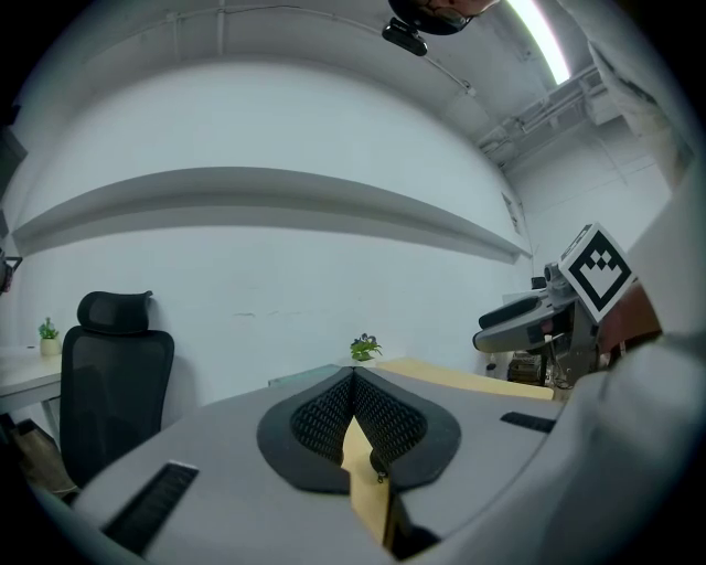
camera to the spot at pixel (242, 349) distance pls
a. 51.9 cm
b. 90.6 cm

a

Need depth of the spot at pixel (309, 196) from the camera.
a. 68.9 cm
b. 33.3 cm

a

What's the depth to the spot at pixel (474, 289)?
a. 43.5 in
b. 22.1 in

a

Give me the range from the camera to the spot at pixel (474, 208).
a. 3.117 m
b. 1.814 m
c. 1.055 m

c

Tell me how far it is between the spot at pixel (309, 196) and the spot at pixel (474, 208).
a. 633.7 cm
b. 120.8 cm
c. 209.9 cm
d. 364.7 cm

b

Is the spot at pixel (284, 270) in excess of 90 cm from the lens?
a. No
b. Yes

a

